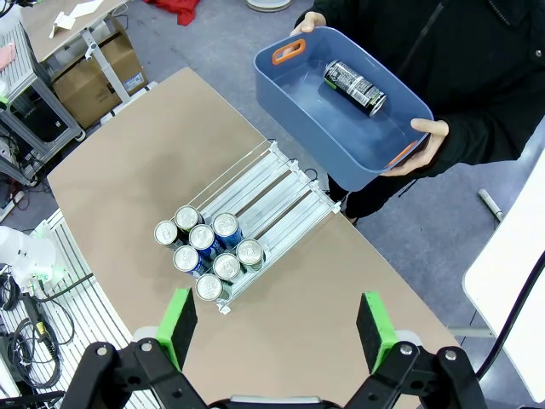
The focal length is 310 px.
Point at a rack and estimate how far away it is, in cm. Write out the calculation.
Location: (277, 202)
Opposite edges: (211, 183), (279, 257)
Apparent size = √((279 - 211)² + (257 - 183)²) = 100 px
Physical size ≈ 25.9 cm
Depth = focal length · physical size / apparent size = 310 · 25.9 / 100 = 80.3 cm
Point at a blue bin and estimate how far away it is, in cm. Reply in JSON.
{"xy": [373, 148], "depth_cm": 52.3}
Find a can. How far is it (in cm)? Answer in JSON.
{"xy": [339, 76], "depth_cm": 49.9}
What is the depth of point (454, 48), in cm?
42.5
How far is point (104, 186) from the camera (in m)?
0.79
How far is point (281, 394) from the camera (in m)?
0.62
